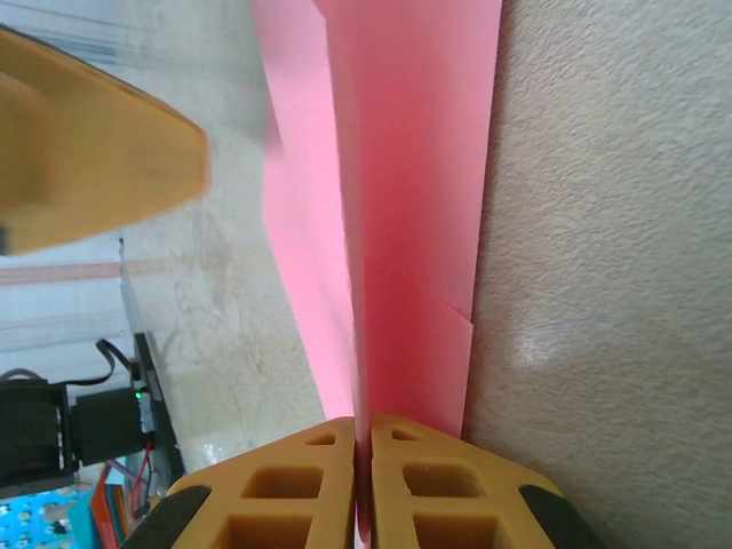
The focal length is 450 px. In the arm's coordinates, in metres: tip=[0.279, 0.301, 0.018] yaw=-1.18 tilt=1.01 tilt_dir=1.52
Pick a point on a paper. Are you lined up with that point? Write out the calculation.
Paper: at (380, 82)
Where the gripper would land if lowered straight down: (405, 422)
Offset right in the image: about -0.004 m
Offset up in the image: about 0.073 m
Image right, in the arm's axes = (cos(yaw), sin(yaw)) = (cos(-1.18), sin(-1.18)) = (0.381, -0.925)
Image up, in the arm's axes = (-sin(yaw), cos(yaw)) = (0.925, 0.381)
Move = offset right * image right + offset up * image up = -0.004 * (0.381, -0.925) + 0.073 * (0.925, 0.381) = (0.066, 0.032) m
Target = tip + move = (0.279, 0.301) + (0.066, 0.032) = (0.345, 0.333) m
Distance to move = sqrt(0.066^2 + 0.032^2) = 0.073 m
Lined up (within 0.02 m)? 0.073 >= 0.02, so no
